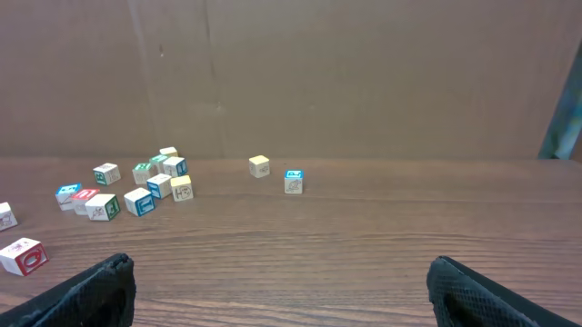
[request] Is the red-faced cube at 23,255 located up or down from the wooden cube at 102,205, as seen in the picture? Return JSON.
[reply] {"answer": "down"}
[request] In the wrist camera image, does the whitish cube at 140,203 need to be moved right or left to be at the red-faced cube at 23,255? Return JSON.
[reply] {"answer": "left"}
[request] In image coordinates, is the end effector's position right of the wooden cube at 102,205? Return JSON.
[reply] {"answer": true}
